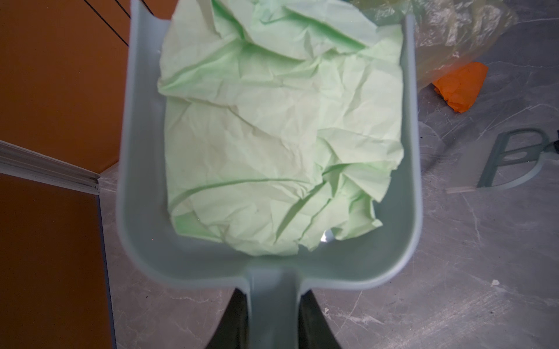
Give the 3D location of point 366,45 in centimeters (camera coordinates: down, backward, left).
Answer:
(-5.0, -8.4, -4.0)

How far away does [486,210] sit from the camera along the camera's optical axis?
318 millimetres

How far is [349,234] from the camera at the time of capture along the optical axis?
0.088 meters

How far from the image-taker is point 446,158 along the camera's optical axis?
355mm

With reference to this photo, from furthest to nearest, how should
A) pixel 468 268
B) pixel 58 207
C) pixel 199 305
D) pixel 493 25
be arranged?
pixel 58 207, pixel 199 305, pixel 468 268, pixel 493 25

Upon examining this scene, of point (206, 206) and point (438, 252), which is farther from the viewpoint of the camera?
point (438, 252)

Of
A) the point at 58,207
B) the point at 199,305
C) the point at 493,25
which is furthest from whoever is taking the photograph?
the point at 58,207

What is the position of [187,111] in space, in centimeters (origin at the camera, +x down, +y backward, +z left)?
(-2.5, -8.6, 3.8)

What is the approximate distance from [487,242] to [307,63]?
1.368 feet

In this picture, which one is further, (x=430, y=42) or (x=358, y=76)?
(x=430, y=42)

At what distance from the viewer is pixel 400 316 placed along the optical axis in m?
0.301

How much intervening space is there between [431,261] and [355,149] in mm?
352

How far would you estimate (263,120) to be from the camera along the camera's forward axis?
7.9cm

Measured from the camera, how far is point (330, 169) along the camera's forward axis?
3.30 inches

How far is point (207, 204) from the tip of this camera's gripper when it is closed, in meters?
0.048

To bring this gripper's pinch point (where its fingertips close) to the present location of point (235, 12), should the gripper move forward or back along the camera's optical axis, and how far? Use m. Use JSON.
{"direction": "back", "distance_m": 0.017}

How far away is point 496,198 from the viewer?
32.0 cm

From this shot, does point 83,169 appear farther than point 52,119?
Yes

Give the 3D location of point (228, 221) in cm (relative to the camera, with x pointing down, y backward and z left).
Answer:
(2.0, -8.3, 1.9)

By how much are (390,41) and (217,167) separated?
0.303ft

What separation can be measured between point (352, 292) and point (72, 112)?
653 millimetres

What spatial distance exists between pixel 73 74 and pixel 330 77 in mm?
519

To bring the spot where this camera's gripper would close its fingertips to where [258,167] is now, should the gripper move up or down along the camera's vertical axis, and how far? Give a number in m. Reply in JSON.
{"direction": "up", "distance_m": 0.052}

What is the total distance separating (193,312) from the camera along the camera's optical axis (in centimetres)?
37.5

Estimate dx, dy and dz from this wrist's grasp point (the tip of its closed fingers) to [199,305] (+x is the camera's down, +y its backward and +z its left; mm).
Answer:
(191, -282, 140)

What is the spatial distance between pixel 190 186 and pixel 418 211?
94 mm

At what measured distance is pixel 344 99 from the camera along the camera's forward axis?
85 millimetres
